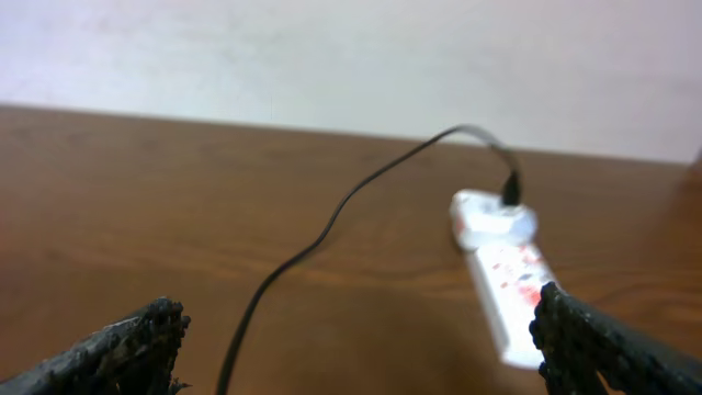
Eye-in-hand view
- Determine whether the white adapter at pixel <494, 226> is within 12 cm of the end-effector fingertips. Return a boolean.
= False
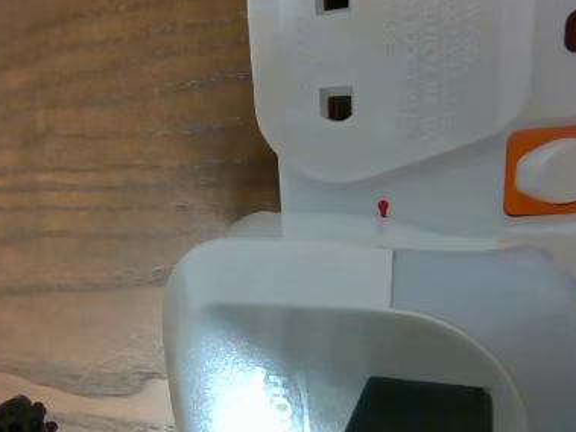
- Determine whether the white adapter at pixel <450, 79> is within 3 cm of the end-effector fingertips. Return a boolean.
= False
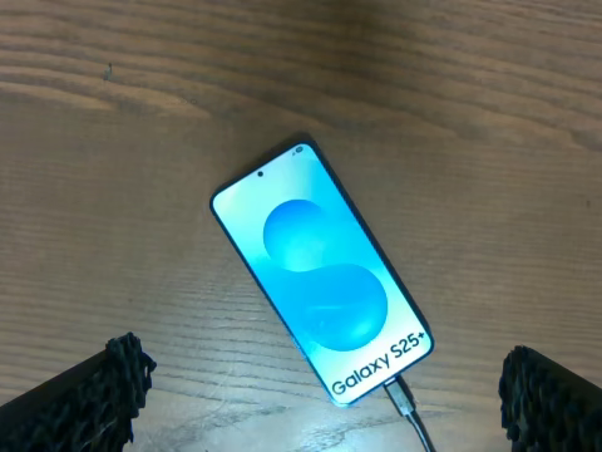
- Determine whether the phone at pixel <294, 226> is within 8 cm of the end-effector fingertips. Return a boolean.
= False
